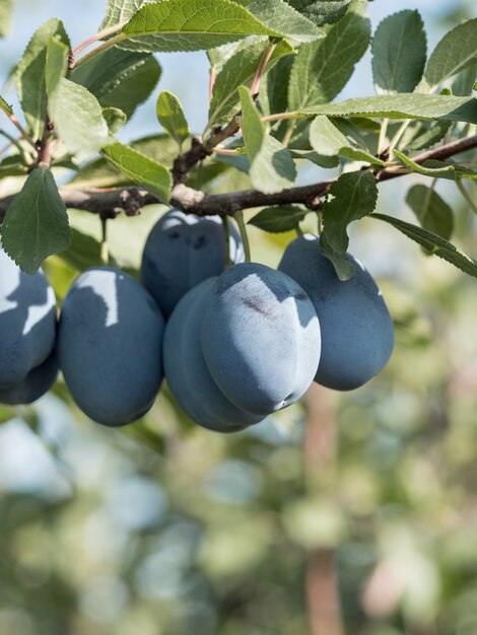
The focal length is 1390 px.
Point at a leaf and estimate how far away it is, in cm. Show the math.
Pixel: (37, 75)
Edges: (33, 138), (48, 20)
Apparent span = √((48 - 33)² + (138 - 20)²) = 119 px
Physical span ≈ 3.7 cm
Distance = focal length · physical span / apparent span = 1390 · 3.7 / 119 = 43.2 cm
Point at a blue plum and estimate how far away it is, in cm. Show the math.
Pixel: (110, 346)
Edges: (101, 267), (120, 425)
Apparent span = √((120 - 101)² + (425 - 267)²) = 159 px
Physical span ≈ 5.0 cm
Distance = focal length · physical span / apparent span = 1390 · 5.0 / 159 = 43.7 cm
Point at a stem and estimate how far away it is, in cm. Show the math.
Pixel: (262, 68)
Edges: (252, 95), (273, 42)
Apparent span = √((273 - 252)² + (95 - 42)²) = 57 px
Physical span ≈ 1.7 cm
Distance = focal length · physical span / apparent span = 1390 · 1.7 / 57 = 41.5 cm
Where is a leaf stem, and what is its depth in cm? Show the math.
Pixel: (101, 49)
Edges: (74, 65), (125, 33)
Apparent span = √((125 - 74)² + (65 - 33)²) = 60 px
Physical span ≈ 1.7 cm
Distance = focal length · physical span / apparent span = 1390 · 1.7 / 60 = 39.4 cm
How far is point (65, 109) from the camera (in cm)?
34.7
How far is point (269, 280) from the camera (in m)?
0.392
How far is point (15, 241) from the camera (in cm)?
39.7
